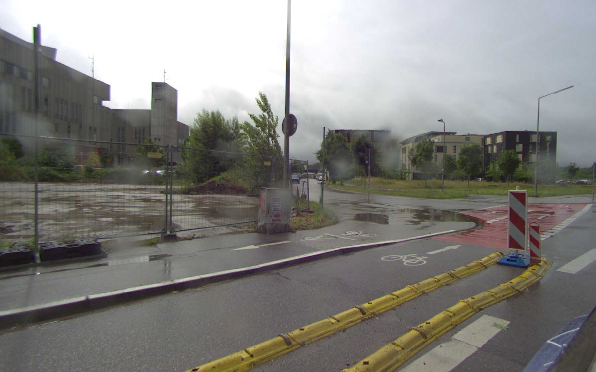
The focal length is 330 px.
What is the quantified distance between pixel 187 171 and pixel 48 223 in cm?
2886

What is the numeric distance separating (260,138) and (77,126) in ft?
240

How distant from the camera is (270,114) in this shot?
20340 millimetres

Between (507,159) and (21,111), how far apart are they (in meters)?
88.3

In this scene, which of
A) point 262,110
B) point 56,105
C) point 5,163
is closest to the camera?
point 262,110

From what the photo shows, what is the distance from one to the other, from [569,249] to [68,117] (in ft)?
287

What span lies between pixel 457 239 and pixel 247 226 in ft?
17.7

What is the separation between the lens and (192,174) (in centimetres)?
3712

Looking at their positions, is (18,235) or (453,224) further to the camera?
(453,224)

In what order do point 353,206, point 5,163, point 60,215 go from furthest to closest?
point 5,163 > point 353,206 > point 60,215

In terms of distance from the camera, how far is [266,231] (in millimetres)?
7980

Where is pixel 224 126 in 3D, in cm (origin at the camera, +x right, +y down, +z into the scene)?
(-927, -728, 4117)

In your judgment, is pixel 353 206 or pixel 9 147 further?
pixel 9 147

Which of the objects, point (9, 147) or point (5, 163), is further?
point (9, 147)

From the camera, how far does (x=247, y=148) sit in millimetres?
19614

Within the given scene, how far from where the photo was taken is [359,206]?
16.5 m

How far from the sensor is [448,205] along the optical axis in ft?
60.6

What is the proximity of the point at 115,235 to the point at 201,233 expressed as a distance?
201 cm

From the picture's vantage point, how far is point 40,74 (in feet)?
16.1

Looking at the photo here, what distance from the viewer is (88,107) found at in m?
78.5

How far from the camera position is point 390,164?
7157cm

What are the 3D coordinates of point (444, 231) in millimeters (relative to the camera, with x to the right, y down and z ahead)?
(4211, 1241, 9536)

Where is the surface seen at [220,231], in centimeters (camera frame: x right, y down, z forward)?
(-198, 110, 838)
